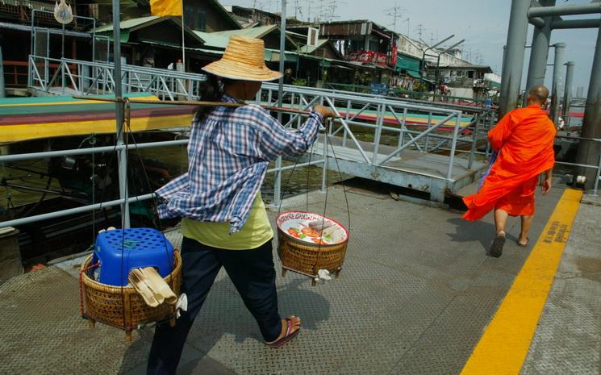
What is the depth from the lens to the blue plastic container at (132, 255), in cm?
190.1
